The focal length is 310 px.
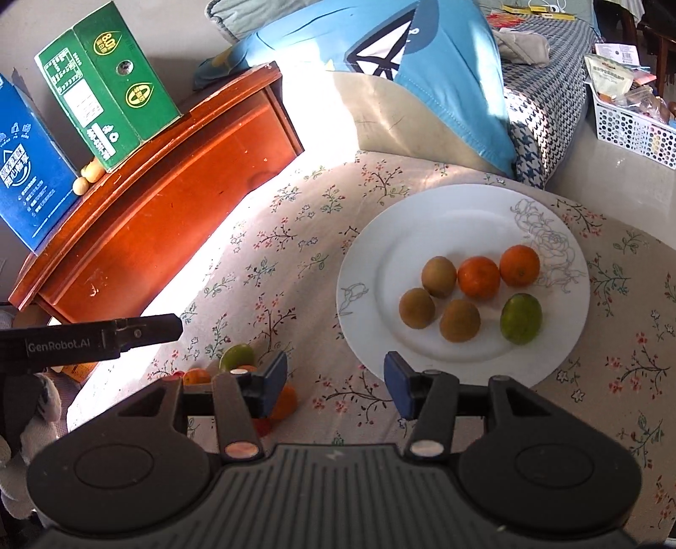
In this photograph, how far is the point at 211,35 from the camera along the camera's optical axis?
56.4 centimetres

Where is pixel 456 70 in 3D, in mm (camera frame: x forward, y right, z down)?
(223, 112, -195)

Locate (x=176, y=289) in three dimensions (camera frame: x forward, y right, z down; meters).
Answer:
(0.382, -0.209, 0.008)

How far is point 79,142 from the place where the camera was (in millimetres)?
315

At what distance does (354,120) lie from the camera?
0.37 meters

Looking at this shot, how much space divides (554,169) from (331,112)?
471 mm

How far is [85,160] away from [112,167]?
12.3cm

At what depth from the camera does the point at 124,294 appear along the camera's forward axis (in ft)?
1.21

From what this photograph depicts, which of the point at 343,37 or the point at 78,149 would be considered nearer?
the point at 343,37

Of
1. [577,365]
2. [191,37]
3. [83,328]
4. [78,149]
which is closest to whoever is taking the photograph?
[83,328]

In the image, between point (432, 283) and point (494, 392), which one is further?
point (432, 283)

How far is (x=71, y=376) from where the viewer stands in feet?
1.43

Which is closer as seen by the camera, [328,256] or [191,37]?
[328,256]

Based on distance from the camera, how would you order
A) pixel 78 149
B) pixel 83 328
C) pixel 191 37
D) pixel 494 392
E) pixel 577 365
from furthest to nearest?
pixel 191 37 → pixel 78 149 → pixel 577 365 → pixel 83 328 → pixel 494 392

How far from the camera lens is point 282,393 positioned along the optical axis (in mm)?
213

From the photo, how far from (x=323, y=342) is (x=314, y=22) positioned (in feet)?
1.15

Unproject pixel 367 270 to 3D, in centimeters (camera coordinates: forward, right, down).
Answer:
(26.7, 2.9, -1.2)

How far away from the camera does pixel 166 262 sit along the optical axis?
398mm

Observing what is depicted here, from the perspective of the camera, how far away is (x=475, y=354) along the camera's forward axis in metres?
0.19

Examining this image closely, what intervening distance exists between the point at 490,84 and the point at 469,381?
0.26 metres

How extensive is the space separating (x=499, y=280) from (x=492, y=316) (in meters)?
0.03

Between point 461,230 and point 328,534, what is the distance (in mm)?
265

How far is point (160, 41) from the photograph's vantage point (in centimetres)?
49.9
